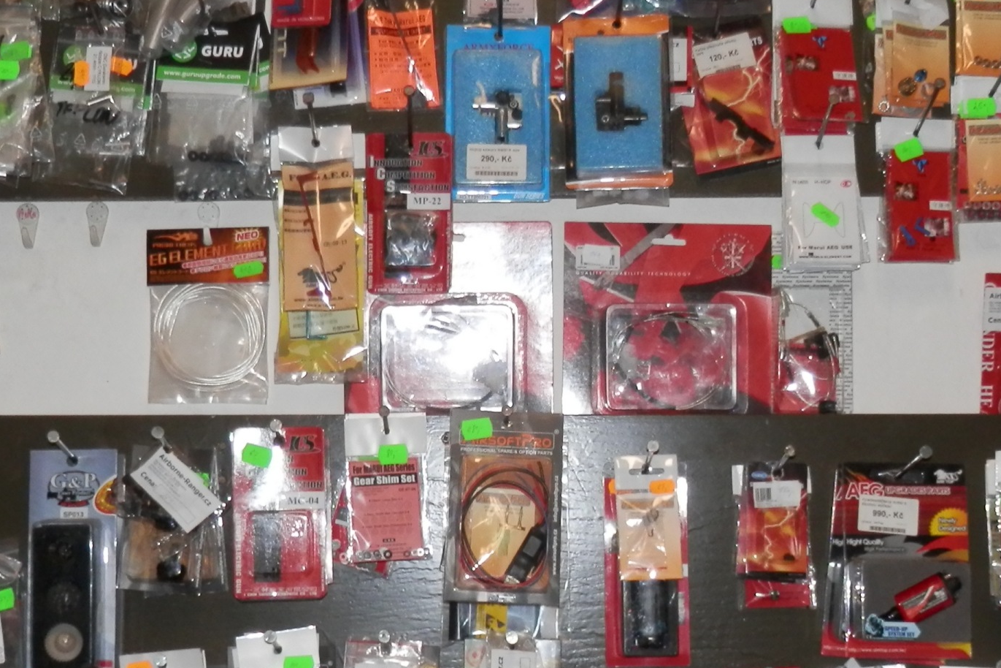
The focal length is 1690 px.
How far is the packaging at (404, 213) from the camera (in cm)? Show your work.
Edge pixels: (414, 132), (413, 293)
True size ≈ 12.9 cm
Size in the image = √((414 - 413)² + (293 - 132)²) = 161 px
Distance = focal length × true size / size in the image = 1690 × 12.9 / 161 = 135.4 cm
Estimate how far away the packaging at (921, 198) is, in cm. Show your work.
Edge pixels: (915, 119), (917, 262)
True size ≈ 11.5 cm
Size in the image = √((917 - 915)² + (262 - 119)²) = 143 px
Distance = focal length × true size / size in the image = 1690 × 11.5 / 143 = 135.9 cm
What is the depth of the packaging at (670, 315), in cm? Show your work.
Edge pixels: (562, 315), (777, 315)
True size ≈ 17.5 cm
Size in the image = 777 - 562 = 215 px
Distance = focal length × true size / size in the image = 1690 × 17.5 / 215 = 137.6 cm
